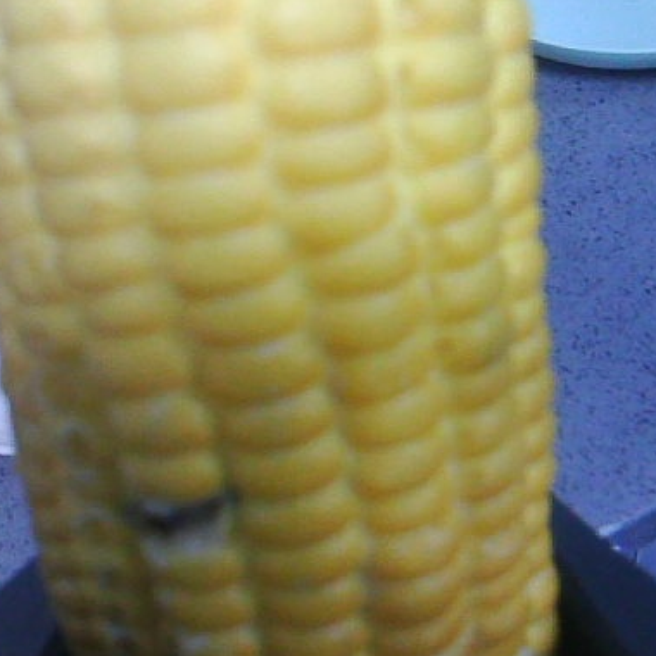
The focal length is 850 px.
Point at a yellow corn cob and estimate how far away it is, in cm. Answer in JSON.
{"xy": [247, 147], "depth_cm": 5.9}
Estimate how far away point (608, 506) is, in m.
0.30
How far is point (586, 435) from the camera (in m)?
0.31
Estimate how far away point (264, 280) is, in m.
0.06
